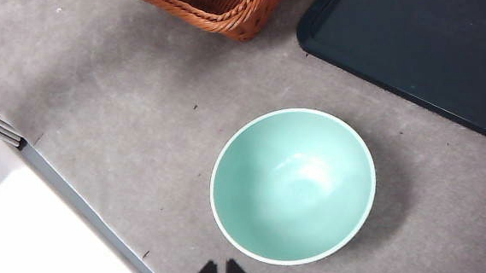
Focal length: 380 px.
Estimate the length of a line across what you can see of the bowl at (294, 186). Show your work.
Real span ≈ 12.2 cm
Edges: (210, 187), (375, 187)
Span in the image = 375 - 210 = 165 px
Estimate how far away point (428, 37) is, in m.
0.330
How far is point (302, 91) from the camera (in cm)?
36.3
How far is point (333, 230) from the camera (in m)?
0.292
